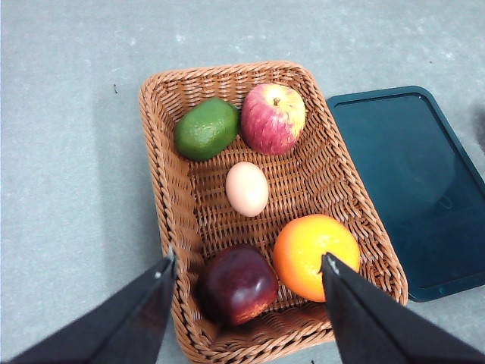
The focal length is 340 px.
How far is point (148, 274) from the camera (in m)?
0.11
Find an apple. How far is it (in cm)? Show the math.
Location: (273, 108)
Edges: (273, 83), (273, 154)
Size in pixels = 154 − 83 = 71 px
True size ≈ 7.6 cm
Distance = focal length × true size ÷ size in pixels = 340 × 7.6 ÷ 71 = 36.4 cm
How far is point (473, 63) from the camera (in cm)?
54.8
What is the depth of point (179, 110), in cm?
40.3
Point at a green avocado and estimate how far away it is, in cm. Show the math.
Location: (208, 128)
Edges: (180, 152), (233, 106)
Size in pixels = √((233 − 180)² + (152 − 106)²) = 70 px
True size ≈ 7.5 cm
Distance = focal length × true size ÷ size in pixels = 340 × 7.5 ÷ 70 = 36.4 cm
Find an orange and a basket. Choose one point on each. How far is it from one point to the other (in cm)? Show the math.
Orange: pixel (312, 235), depth ≈ 30.4 cm
Basket: pixel (314, 178), depth ≈ 38.6 cm
Gap in the image plane ≈ 5.3 cm
Depth gap = 38.6 − 30.4 = 8.2 cm
Straight-line distance = √(gap in the image plane² + depth gap²) = √(5.3² + 8.2²) = 9.8 cm
